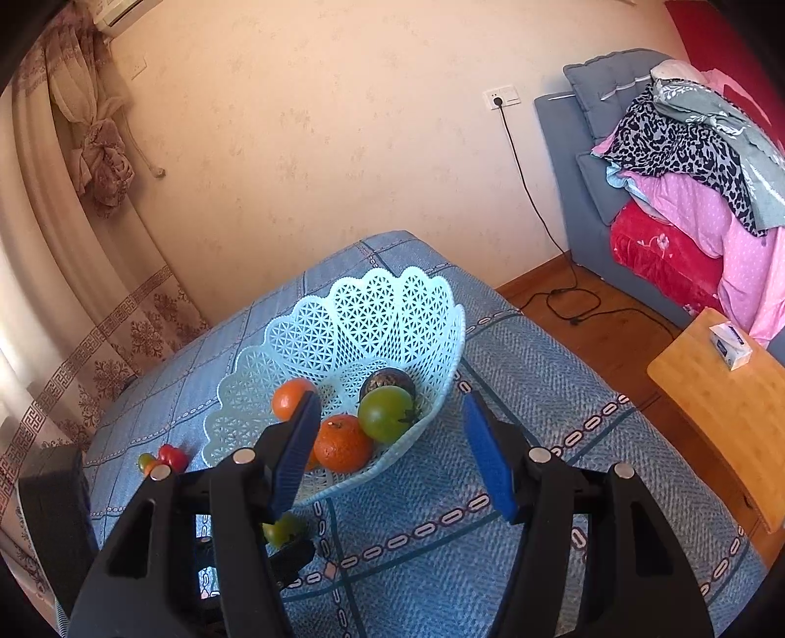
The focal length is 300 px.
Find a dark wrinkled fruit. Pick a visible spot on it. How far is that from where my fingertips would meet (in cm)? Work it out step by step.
Where the fingertips would meet: at (391, 405), depth ≈ 12.9 cm
Dark wrinkled fruit: at (388, 375), depth ≈ 20.1 cm
Forward = object depth − fingertip depth = 20.1 − 12.9 = 7.2 cm
Right of the fingertips ≈ -0.1 cm
Down from the fingertips ≈ 0.0 cm
Straight-line distance = √(forward² + right² + down²) = √(7.2² + (-0.1)² + 0.0²) = 7.2 cm
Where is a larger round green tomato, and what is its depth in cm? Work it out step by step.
Location: (385, 412)
Opposite edges: (365, 433), (407, 391)
Size in pixels = √((407 − 365)² + (433 − 391)²) = 59 px
True size ≈ 3.4 cm
Distance from the camera = focal length × true size ÷ size in pixels = 300 × 3.4 ÷ 59 = 17.3 cm
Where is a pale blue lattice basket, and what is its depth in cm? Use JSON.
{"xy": [380, 320], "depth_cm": 27.1}
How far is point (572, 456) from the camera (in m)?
0.128
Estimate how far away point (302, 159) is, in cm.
95.1
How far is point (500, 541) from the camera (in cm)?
11.0
